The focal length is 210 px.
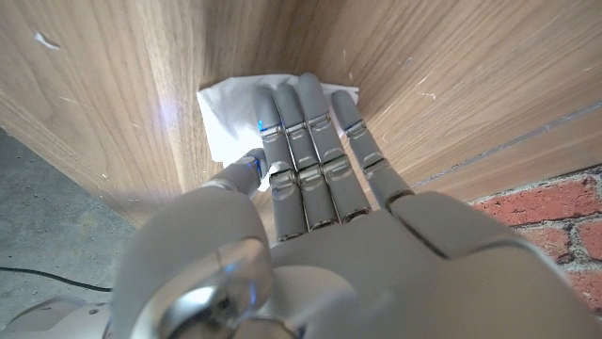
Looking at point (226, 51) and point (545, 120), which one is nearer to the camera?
point (226, 51)

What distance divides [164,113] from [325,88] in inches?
4.53

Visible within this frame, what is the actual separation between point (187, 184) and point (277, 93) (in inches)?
7.56

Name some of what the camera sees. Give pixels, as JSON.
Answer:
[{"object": "tissue", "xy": [226, 127]}]

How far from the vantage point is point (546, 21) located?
11.5 centimetres

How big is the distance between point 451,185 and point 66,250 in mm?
1075

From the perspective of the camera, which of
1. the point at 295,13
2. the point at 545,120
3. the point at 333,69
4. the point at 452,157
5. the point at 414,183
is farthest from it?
the point at 414,183

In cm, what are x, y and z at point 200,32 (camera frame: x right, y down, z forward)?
(-4.7, -6.4, 10.2)

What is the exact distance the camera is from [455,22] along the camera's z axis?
11.0cm

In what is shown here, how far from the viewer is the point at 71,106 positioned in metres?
0.14

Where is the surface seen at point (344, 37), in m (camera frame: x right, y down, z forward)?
(0.026, -0.067, 0.112)

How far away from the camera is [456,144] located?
0.769 feet

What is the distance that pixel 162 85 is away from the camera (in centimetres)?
12.8

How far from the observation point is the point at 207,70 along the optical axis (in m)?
0.12

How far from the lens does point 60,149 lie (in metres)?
0.18

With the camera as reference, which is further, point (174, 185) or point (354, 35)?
point (174, 185)

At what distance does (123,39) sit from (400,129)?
0.21 metres

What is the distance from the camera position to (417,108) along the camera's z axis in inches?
6.78
